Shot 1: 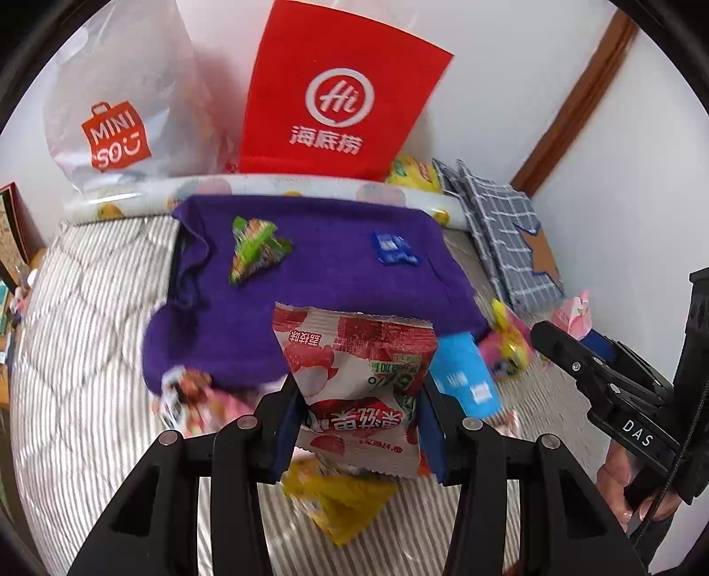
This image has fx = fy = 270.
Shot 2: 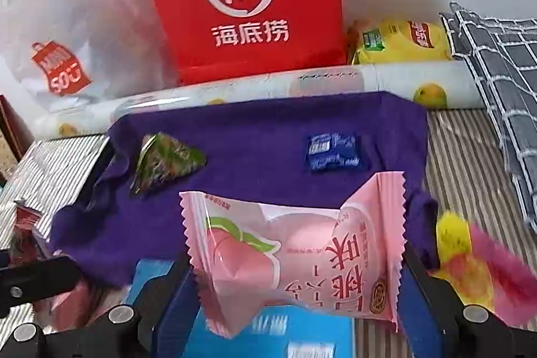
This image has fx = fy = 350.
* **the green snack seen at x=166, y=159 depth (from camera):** 34 cm
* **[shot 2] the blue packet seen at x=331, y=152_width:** 5 cm
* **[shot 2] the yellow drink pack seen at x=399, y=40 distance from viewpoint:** 43 cm
